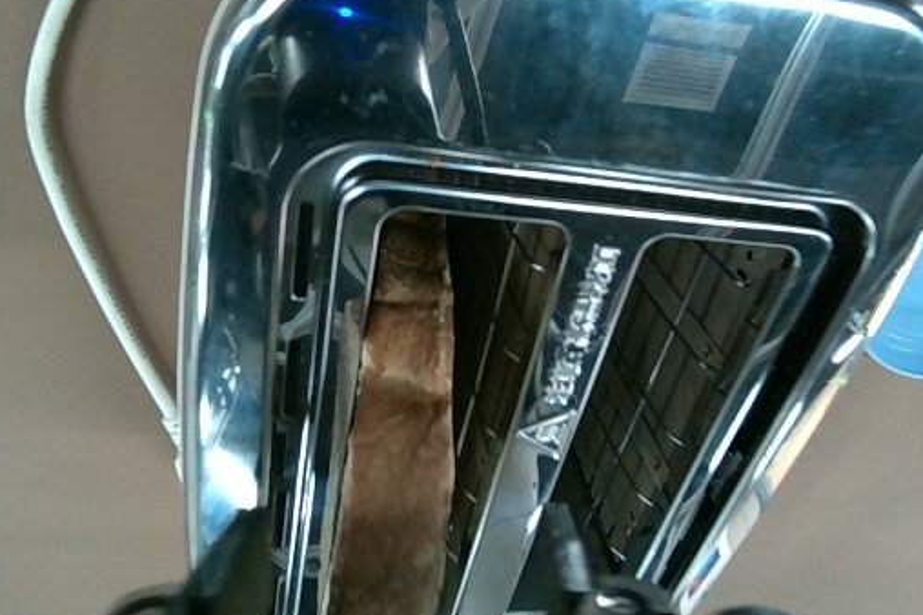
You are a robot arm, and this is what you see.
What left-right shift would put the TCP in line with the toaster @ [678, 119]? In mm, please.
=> 49 to the right
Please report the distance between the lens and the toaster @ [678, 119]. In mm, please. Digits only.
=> 120
